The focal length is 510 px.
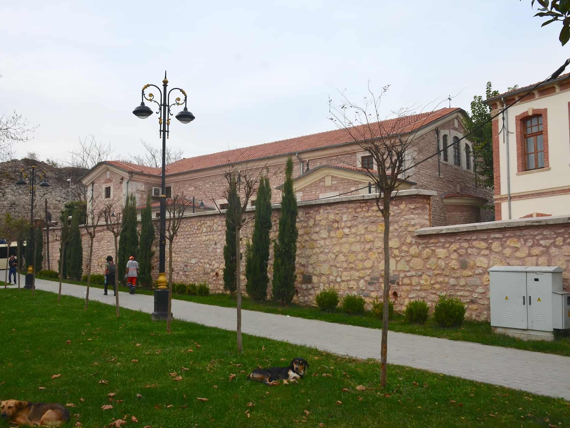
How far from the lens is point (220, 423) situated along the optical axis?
4.74m

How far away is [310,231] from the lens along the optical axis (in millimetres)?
15280

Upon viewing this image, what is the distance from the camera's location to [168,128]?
511 inches

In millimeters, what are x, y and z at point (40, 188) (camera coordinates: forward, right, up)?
(47572, -23205, 2373)

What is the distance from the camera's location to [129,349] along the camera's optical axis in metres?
7.92

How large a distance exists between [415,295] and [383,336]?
263 inches

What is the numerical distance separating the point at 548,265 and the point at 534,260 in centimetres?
30

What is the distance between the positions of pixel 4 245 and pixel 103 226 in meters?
16.2

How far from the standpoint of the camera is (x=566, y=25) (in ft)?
13.4

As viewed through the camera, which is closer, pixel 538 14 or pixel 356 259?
pixel 538 14

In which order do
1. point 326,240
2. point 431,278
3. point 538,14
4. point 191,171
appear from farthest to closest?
point 191,171, point 326,240, point 431,278, point 538,14

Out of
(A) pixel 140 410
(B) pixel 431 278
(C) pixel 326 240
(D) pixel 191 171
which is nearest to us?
(A) pixel 140 410

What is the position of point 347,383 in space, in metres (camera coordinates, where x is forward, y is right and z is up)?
(6.11, 0.75, -2.04)

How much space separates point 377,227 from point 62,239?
1027cm

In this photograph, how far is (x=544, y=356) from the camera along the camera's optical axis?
8.37 metres

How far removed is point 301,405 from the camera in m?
5.28

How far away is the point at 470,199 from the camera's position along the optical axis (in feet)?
83.5

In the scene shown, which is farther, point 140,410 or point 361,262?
point 361,262

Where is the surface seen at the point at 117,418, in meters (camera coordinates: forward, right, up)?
(4.80, -1.60, -1.95)

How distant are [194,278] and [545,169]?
546 inches

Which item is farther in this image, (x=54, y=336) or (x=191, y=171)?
(x=191, y=171)

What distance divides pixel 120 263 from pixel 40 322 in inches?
497

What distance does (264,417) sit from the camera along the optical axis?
493cm
